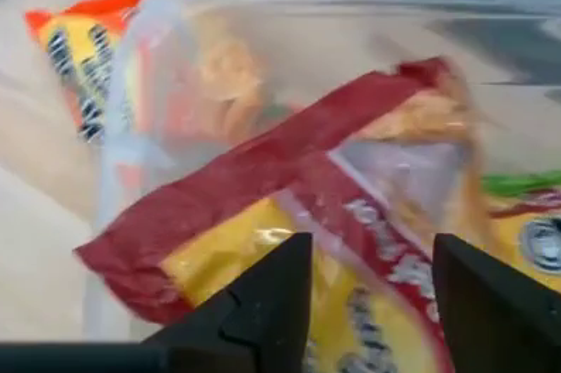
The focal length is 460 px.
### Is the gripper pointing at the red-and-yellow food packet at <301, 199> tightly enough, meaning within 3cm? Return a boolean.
true

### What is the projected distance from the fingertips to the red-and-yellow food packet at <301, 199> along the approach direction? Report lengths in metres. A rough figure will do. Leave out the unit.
0.01

